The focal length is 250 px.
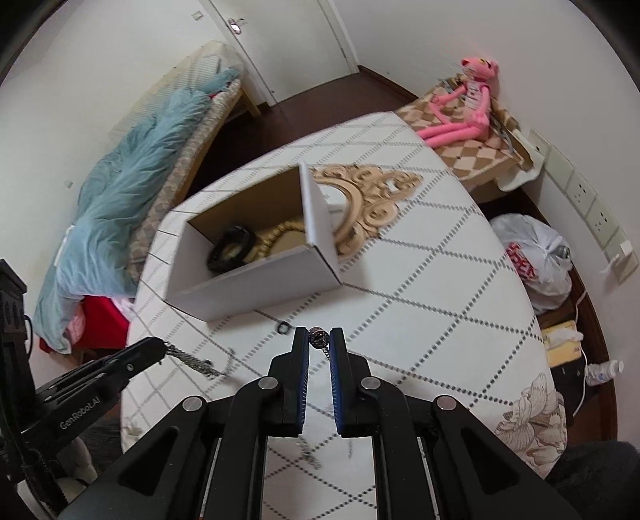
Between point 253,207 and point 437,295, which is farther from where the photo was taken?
point 253,207

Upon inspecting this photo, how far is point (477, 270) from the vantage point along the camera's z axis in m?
0.188

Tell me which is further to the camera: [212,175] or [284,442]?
[212,175]

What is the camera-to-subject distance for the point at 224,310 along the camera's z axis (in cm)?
25.7

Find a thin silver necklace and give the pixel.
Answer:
(319, 339)

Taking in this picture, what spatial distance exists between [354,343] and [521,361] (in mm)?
147

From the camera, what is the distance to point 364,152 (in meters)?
0.329

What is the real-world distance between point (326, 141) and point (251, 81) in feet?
7.043

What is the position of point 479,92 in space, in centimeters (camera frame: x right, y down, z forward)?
(45.6, -50.6, 44.0)

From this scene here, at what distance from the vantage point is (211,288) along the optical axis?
214 millimetres

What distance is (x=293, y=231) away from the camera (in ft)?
0.971

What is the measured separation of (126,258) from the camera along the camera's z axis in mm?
484

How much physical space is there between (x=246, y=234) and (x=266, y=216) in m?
0.034

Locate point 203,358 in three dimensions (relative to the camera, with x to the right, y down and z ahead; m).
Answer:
(-0.135, 0.102, 0.257)

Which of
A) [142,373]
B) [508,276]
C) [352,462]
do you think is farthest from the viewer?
[142,373]

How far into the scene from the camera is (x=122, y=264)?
1.479 feet

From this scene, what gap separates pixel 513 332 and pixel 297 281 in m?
0.195

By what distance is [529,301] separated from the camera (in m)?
0.156
